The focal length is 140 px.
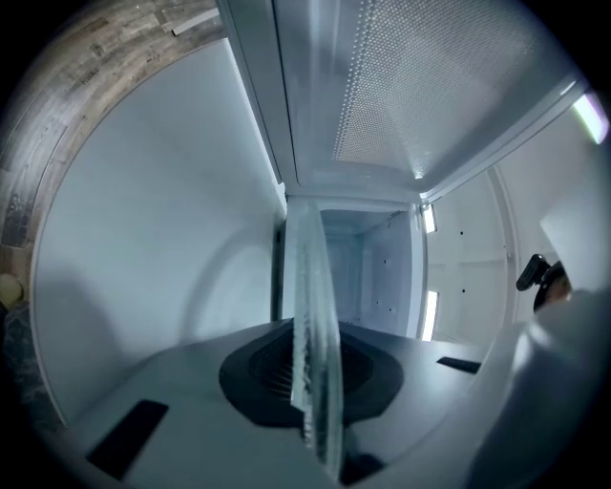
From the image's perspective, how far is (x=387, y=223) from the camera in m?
0.29

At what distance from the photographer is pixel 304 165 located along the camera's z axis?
0.14 m

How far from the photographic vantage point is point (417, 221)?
8.22 inches

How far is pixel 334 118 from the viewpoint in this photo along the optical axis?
0.09 metres

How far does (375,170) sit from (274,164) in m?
0.12

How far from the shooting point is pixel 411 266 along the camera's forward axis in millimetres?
202

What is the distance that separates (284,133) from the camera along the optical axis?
10.2cm

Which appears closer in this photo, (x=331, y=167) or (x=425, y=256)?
(x=331, y=167)

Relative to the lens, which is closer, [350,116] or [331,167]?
[350,116]

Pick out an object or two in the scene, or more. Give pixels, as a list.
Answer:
- turntable plate (315,344)

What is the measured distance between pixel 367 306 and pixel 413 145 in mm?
409

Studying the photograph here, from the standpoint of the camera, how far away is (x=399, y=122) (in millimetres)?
85

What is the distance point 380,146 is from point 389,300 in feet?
0.99

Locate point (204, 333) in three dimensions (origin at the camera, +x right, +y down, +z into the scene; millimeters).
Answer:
(-74, 66, 83)

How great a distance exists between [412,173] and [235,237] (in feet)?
0.69

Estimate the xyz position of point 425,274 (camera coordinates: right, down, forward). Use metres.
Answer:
(0.199, 0.050, 0.197)

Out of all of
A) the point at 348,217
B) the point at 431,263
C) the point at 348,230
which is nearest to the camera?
the point at 431,263

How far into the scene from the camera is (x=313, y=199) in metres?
0.21
